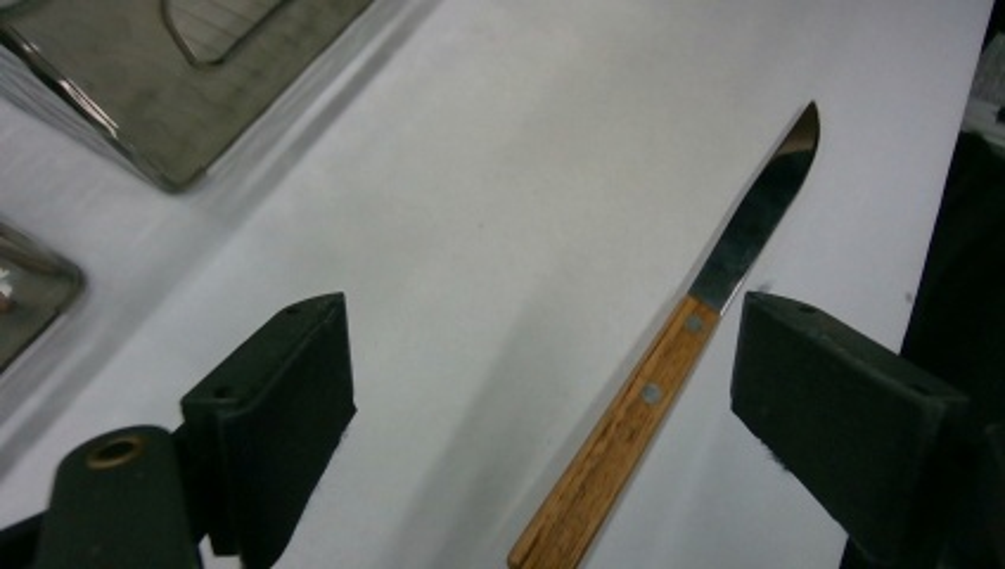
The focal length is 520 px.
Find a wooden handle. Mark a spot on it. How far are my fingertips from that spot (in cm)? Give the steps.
Where the fingertips would meet: at (546, 319), depth ~ 11.4 cm
Wooden handle: at (553, 544), depth ~ 13.6 cm
Forward = object depth - fingertip depth = 13.6 - 11.4 = 2.2 cm
Right of the fingertips ~ 0.4 cm
Down from the fingertips ~ 6.1 cm
Straight-line distance = sqrt(forward**2 + right**2 + down**2) = sqrt(2.2**2 + 0.4**2 + 6.1**2) = 6.5 cm
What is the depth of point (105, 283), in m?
0.17
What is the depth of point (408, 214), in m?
0.19
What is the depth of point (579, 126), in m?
0.20
